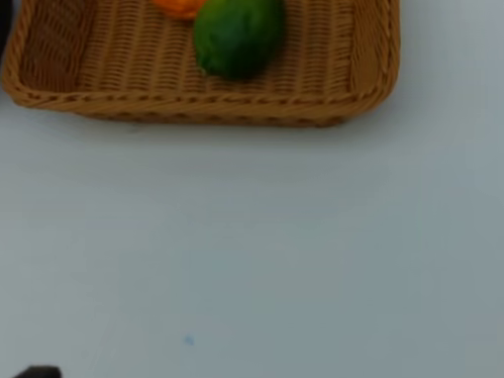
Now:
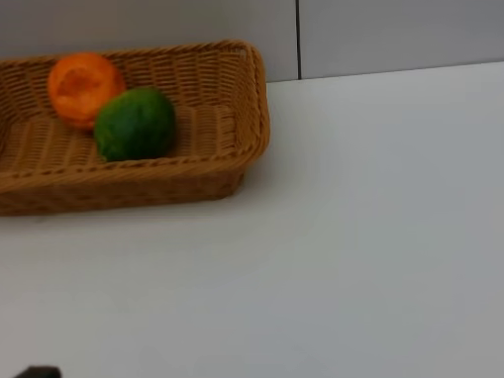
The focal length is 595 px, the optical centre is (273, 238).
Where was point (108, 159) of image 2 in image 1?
[208, 75]
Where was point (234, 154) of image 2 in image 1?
[354, 98]
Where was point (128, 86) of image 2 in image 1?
out of view
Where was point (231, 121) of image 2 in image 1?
[349, 18]
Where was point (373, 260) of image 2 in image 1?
[493, 234]
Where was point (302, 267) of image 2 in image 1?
[411, 232]
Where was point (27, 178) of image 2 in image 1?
[122, 102]
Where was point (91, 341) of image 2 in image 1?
[185, 288]
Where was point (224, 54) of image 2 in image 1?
out of view
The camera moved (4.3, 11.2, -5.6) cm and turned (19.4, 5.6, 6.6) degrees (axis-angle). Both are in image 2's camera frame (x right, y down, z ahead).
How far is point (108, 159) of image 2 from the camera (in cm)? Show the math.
In image 1: (208, 75)
Lens distortion: small
Corrected for the turn = (208, 75) rotated by (-19.4, -5.6, -6.6) degrees = (144, 291)
Parallax in y = 291 − 159 = 132 px
Pixels from centre = 291 − 238 = 53 px
Depth = (focal length × move down − pixels from centre × move ahead) / parallax = (595 × 11.2 − 53 × (-5.6)) / 132 = (6664 − (-296.8)) / 132 = 6960.8 / 132 = 52.7 cm
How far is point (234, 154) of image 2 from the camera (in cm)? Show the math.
In image 1: (354, 98)
Lens distortion: small
Corrected for the turn = (354, 98) rotated by (-19.4, -5.6, -6.6) degrees = (289, 297)
Parallax in y = 297 − 154 = 143 px
Pixels from centre = 297 − 238 = 59 px
Depth = (focal length × move down − pixels from centre × move ahead) / parallax = (595 × 11.2 − 59 × (-5.6)) / 143 = (6664 − (-330.4)) / 143 = 6994.4 / 143 = 48.9 cm
